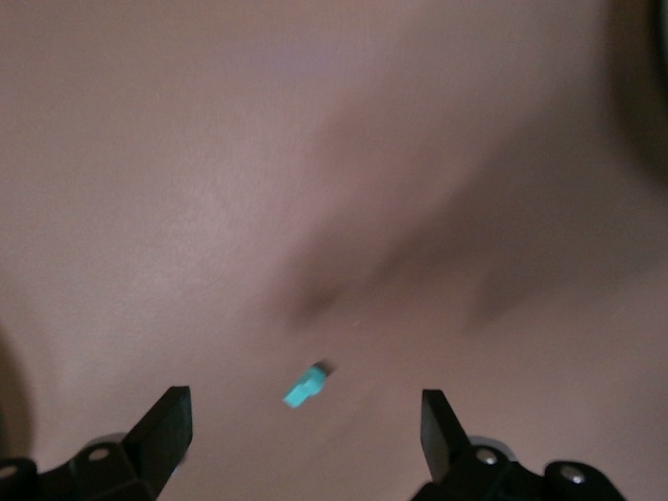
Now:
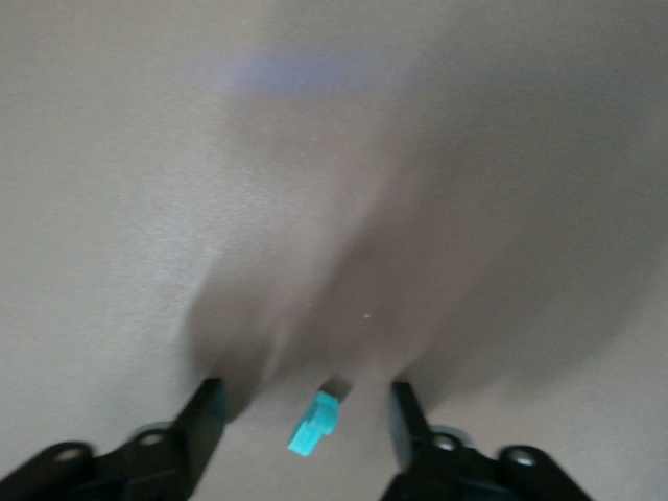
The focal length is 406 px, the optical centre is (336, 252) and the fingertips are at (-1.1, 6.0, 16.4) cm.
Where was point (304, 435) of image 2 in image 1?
[296, 394]
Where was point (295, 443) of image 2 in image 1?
[290, 397]
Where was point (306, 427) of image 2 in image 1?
[299, 388]
